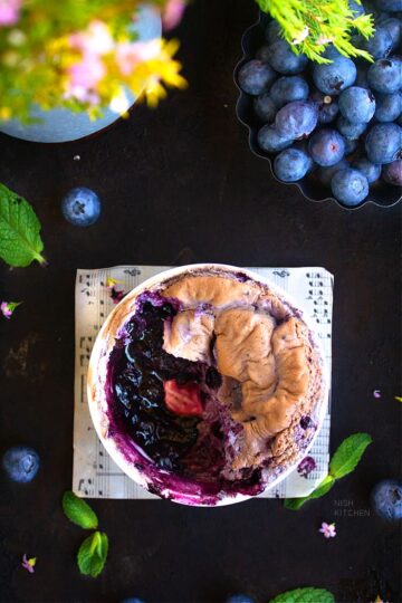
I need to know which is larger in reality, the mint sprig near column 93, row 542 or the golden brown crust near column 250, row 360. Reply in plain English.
my pick is the golden brown crust
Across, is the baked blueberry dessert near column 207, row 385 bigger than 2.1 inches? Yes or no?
yes
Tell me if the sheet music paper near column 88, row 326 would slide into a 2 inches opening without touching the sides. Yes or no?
no
